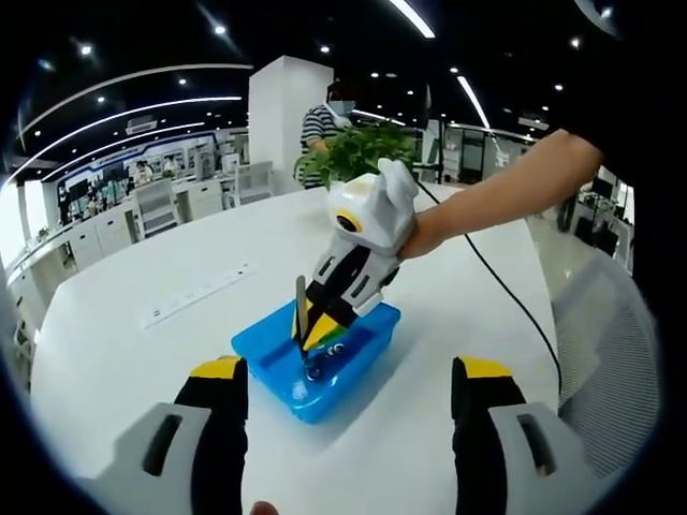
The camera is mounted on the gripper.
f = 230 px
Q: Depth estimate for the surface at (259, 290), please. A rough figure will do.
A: 387 mm
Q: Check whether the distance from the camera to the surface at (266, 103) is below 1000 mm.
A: No
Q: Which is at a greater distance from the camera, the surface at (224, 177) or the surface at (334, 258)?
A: The surface at (224, 177)
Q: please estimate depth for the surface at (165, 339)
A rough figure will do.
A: 251 mm
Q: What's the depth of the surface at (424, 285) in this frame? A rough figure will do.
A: 403 mm
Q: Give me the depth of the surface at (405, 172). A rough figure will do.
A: 177 mm
